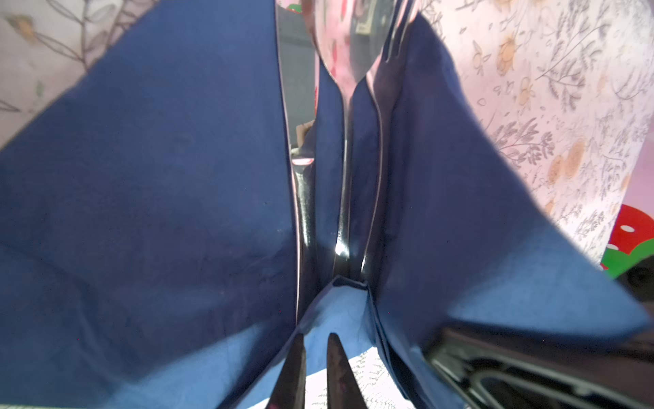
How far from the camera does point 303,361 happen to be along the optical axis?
0.078 metres

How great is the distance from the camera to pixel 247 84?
0.269 feet

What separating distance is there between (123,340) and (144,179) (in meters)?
0.055

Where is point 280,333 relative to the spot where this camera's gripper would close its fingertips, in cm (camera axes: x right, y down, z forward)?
(-1.8, 0.5, 2.1)

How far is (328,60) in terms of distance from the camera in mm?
91

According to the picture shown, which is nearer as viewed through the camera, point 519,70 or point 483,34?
point 483,34

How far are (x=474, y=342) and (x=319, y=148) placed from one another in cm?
8.3

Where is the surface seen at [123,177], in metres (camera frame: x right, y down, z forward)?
(-0.061, -0.011, 0.072)

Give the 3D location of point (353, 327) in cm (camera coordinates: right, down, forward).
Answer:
(2.0, 6.0, 13.0)

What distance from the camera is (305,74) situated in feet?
0.297

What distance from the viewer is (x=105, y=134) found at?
0.068 m

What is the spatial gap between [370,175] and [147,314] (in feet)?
0.359

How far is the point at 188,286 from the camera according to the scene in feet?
0.292

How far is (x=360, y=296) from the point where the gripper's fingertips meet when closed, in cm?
3.9

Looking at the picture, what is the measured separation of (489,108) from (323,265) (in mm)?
147

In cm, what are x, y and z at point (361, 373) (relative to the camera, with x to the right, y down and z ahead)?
(3.1, 10.5, 16.1)

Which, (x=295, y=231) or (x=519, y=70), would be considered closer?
(x=295, y=231)

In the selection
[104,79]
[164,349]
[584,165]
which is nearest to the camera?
[104,79]

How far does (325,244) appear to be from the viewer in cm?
11.6

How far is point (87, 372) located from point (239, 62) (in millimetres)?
113

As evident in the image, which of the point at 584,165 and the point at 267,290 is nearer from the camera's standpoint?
the point at 267,290

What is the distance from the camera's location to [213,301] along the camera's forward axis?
0.312ft

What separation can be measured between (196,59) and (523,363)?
4.85 inches

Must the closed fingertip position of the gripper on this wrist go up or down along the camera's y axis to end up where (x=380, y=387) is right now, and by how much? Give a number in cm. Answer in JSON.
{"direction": "down", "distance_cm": 7.4}

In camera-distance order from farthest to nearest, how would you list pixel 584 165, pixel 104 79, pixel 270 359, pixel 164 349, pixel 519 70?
pixel 584 165, pixel 519 70, pixel 270 359, pixel 164 349, pixel 104 79

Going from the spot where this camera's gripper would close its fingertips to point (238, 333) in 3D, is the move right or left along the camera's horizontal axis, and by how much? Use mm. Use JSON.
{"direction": "left", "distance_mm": 35}

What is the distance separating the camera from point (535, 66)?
16.3 centimetres
